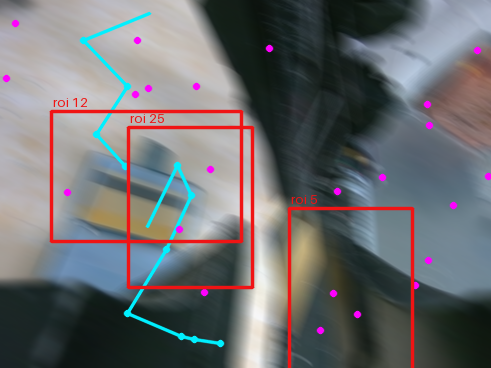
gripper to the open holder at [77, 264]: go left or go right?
Left
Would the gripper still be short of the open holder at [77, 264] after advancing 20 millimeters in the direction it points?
Yes
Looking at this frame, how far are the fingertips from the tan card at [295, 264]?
Around 33 millimeters
